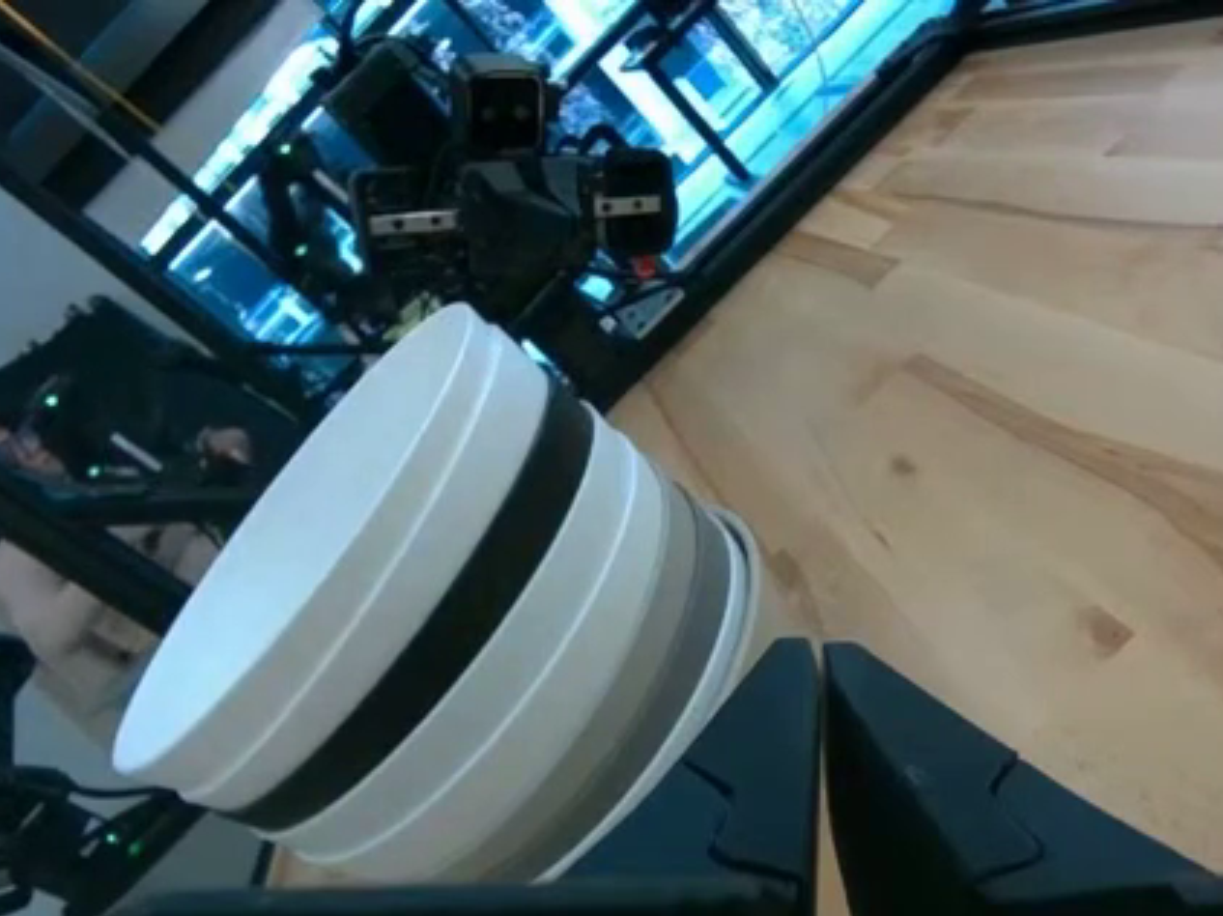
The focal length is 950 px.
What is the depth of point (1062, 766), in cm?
25.2
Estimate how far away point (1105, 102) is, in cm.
49.6
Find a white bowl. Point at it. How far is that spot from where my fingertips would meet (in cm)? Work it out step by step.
Where the fingertips would meet: at (838, 680), depth ≈ 10.9 cm
White bowl: at (352, 546), depth ≈ 21.1 cm
Ahead = object depth − fingertip depth = 21.1 − 10.9 = 10.2 cm
Right of the fingertips ≈ -9.9 cm
Down from the fingertips ≈ -1.3 cm
Straight-line distance = √(ahead² + right² + down²) = √(10.2² + (-9.9)² + (-1.3)²) = 14.3 cm
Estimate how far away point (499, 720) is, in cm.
23.6
